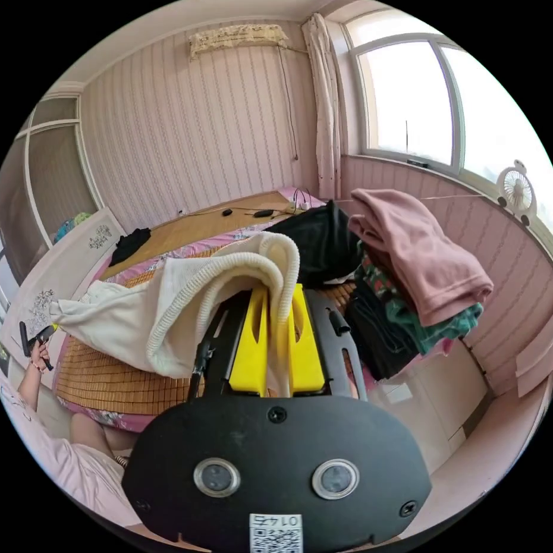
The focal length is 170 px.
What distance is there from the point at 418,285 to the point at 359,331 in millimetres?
249

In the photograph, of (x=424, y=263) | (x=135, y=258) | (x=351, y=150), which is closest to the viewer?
(x=424, y=263)

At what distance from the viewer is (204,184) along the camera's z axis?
1576mm

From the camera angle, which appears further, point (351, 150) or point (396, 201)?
point (351, 150)

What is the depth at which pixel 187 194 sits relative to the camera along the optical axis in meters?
1.58

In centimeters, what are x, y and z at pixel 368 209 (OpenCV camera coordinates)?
(18.8, -14.0, 29.8)

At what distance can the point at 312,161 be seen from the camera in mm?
1693

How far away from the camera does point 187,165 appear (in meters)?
1.39

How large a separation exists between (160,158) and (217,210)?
0.91 metres

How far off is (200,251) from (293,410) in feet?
3.30

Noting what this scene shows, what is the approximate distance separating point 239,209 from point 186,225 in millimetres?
505

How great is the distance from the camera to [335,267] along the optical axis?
20.24 inches

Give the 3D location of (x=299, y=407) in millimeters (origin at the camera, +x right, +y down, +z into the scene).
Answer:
(8, 42, 44)

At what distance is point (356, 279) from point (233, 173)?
5.701ft

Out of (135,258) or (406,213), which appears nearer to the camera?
(406,213)

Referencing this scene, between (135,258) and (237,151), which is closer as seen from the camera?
(135,258)

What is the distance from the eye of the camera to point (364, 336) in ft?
1.22

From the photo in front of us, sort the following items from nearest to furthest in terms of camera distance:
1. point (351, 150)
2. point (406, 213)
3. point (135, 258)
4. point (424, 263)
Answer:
point (424, 263) < point (406, 213) < point (135, 258) < point (351, 150)

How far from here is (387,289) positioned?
0.30 meters

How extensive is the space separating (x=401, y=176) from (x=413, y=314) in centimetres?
126.8

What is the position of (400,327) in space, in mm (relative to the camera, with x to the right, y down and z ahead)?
(266, 106, 290)

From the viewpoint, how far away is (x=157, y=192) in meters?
1.45

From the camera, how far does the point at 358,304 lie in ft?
1.39
